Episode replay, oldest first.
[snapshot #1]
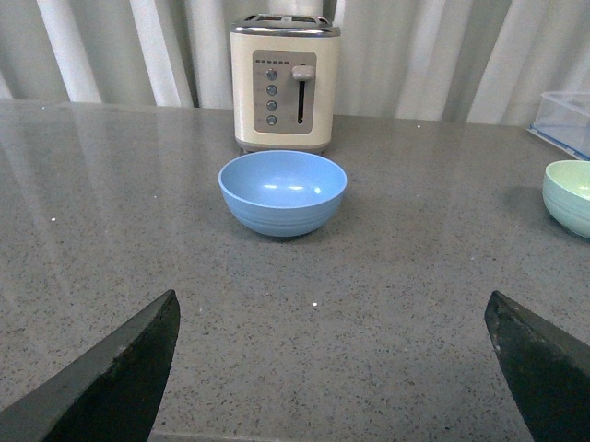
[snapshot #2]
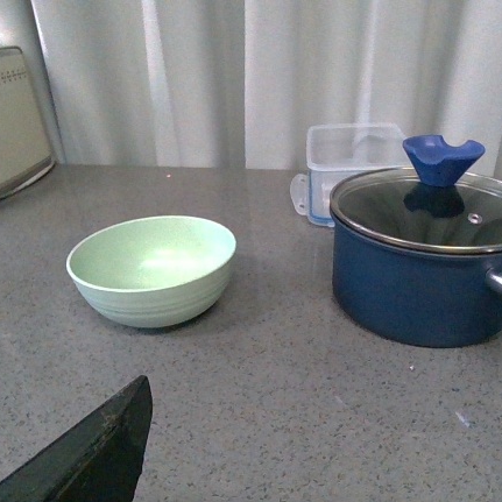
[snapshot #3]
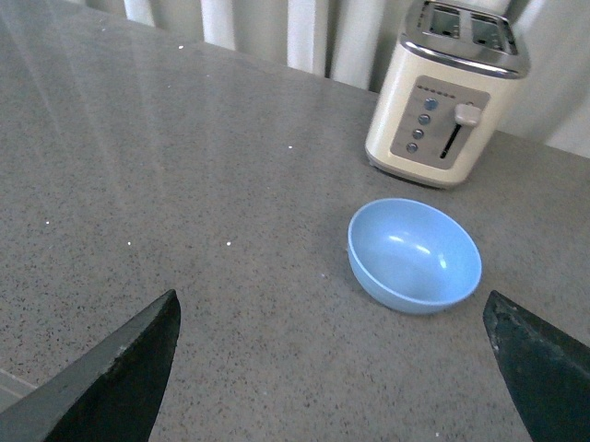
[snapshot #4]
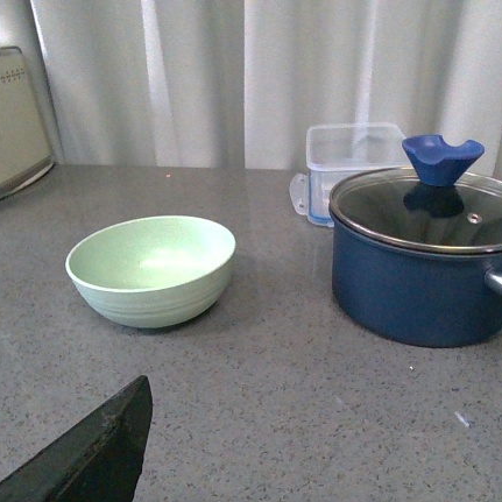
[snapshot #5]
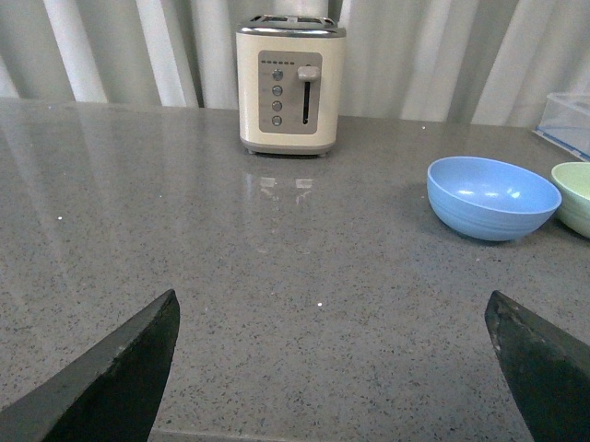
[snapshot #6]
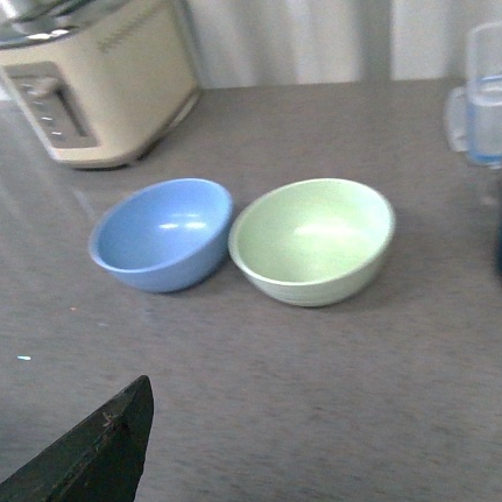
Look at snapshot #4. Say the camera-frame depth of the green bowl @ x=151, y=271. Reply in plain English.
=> Around 43.5cm.
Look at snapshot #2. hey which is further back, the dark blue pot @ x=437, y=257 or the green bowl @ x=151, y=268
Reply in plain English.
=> That would be the green bowl.
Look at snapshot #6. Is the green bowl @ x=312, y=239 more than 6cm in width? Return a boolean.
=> True
